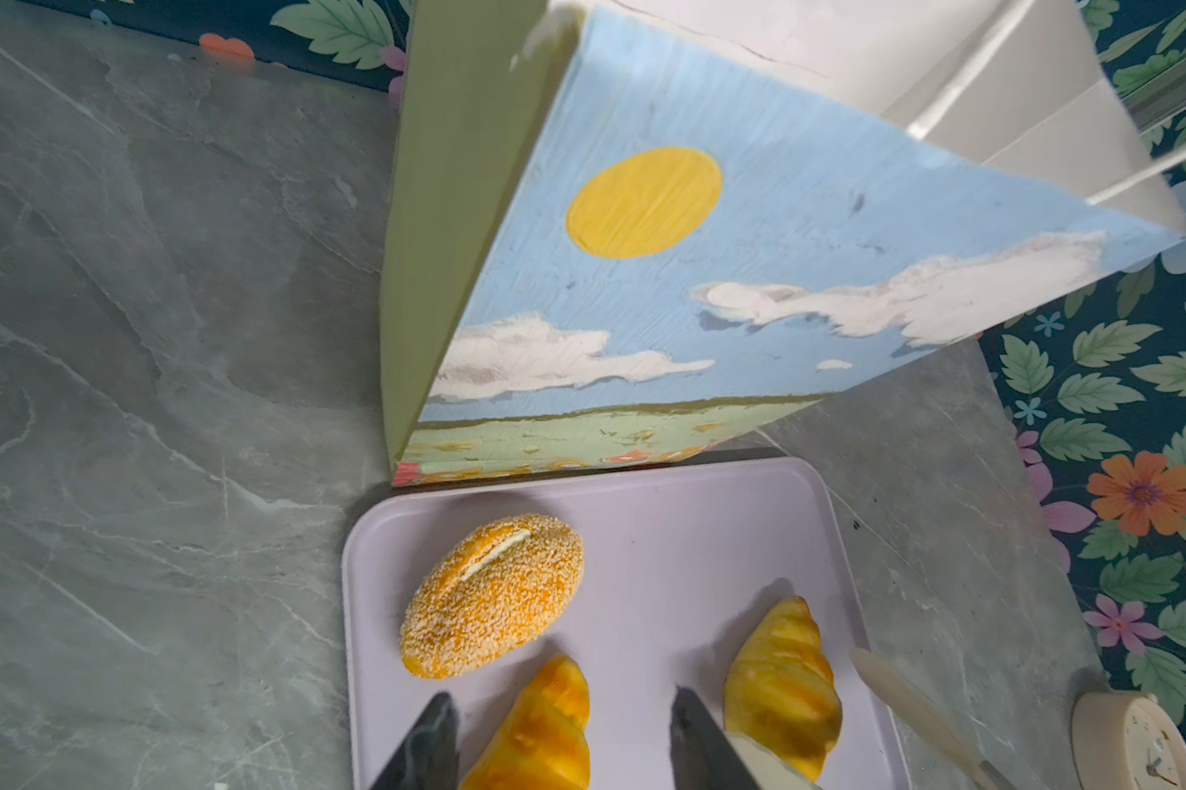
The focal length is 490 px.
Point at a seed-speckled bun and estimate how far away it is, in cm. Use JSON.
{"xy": [501, 589], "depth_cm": 25.1}
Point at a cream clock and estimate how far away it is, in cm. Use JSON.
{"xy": [1137, 773], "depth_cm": 45.0}
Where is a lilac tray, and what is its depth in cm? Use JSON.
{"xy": [706, 540], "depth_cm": 37.2}
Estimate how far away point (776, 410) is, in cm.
26.0
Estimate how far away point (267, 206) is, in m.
0.312
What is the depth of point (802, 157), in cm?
8.5
